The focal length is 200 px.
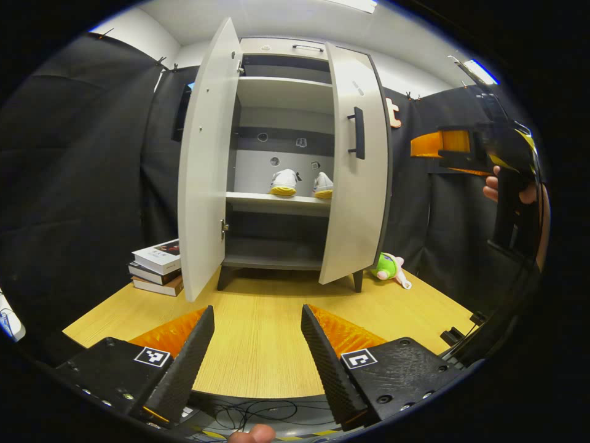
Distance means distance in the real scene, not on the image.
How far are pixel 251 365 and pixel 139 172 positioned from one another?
1.04 m

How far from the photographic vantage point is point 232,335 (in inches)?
14.55

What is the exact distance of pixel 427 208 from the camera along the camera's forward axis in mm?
1182

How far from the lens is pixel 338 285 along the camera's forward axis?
68.6cm

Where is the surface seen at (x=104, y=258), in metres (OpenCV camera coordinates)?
(-0.863, 0.193, 0.561)

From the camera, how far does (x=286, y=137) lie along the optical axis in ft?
2.46

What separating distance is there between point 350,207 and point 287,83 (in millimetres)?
498

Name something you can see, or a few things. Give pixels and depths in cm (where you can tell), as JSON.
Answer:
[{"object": "shoe cabinet", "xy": [283, 165]}, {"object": "green plush toy", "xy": [387, 267], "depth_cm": 69.5}, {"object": "wooden table", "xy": [255, 344], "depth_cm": 35.1}]

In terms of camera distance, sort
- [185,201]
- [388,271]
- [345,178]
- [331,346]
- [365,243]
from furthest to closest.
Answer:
[388,271] > [365,243] > [345,178] > [185,201] > [331,346]

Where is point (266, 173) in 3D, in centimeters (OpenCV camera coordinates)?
(-11.3, -22.6, 77.9)

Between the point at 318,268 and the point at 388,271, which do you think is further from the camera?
the point at 388,271

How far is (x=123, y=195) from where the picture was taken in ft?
2.18

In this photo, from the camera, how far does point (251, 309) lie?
48.6 cm

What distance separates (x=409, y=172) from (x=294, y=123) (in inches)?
34.23

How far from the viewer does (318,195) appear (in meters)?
0.57

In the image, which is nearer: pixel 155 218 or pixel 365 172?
pixel 365 172

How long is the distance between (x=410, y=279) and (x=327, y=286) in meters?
0.42

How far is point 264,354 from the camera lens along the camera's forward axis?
0.32 metres
